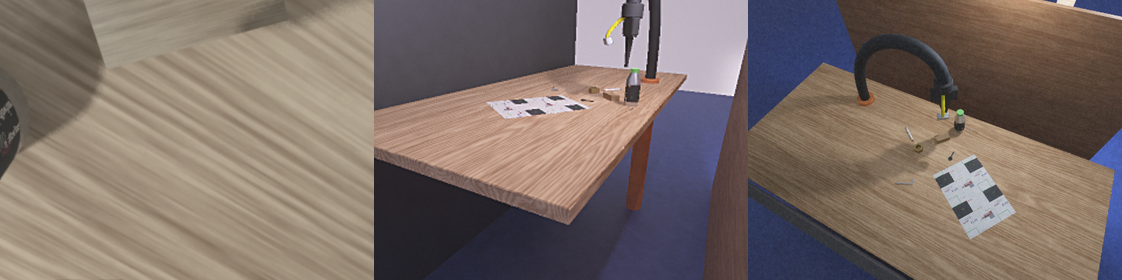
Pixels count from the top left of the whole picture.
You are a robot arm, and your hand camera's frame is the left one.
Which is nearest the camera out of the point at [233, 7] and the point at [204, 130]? The point at [233, 7].
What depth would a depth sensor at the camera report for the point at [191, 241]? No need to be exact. Approximately 23 centimetres.
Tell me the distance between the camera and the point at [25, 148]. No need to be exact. Approximately 21 centimetres.
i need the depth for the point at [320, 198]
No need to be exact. Approximately 23 centimetres.
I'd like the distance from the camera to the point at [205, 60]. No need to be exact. Approximately 20 centimetres.
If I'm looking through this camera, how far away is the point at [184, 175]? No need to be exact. Approximately 22 centimetres.
